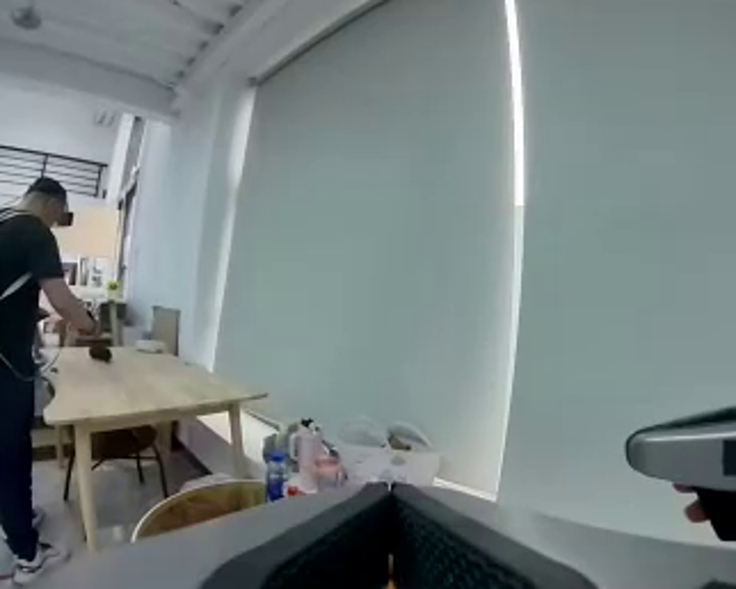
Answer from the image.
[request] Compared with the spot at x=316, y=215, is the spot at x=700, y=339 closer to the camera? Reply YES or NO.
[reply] YES.
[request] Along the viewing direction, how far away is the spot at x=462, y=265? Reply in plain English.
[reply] Somewhere near 1.07 meters.
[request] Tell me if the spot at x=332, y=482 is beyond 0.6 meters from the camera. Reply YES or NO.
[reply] YES.
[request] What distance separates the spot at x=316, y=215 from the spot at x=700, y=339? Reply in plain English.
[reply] About 1.47 meters, straight-line.
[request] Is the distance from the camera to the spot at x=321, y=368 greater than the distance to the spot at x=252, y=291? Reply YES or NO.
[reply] NO.
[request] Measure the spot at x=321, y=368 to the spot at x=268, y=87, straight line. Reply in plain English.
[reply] Straight line: 1.78 meters.
